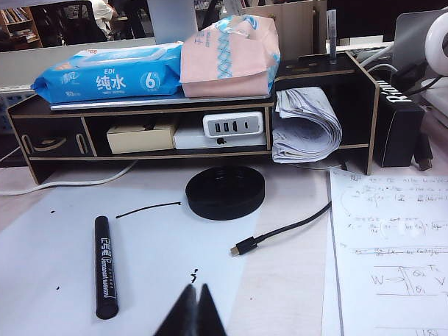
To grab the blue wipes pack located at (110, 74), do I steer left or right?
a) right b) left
b
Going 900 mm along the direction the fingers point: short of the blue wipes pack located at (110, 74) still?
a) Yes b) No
b
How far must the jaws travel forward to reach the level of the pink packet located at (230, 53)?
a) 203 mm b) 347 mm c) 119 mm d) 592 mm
b
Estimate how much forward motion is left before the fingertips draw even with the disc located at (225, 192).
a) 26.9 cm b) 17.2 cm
a
